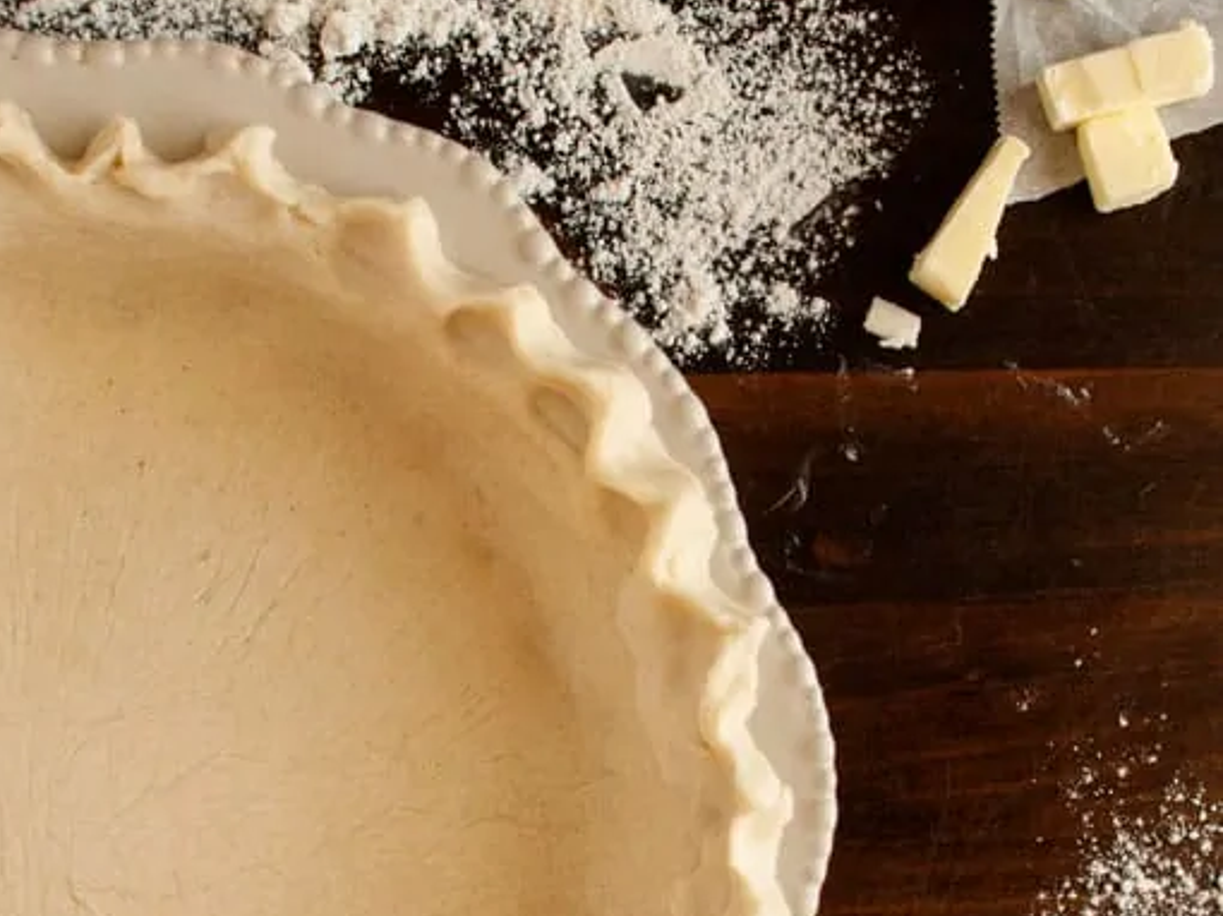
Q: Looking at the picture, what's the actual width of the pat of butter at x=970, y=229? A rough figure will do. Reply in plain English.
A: In reality, the pat of butter at x=970, y=229 is 1 cm wide.
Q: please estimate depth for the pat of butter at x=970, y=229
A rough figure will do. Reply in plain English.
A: Looking through the camera, the pat of butter at x=970, y=229 is about 56 cm away.
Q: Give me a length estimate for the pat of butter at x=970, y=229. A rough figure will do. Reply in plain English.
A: The estimated length of the pat of butter at x=970, y=229 is 3 cm.
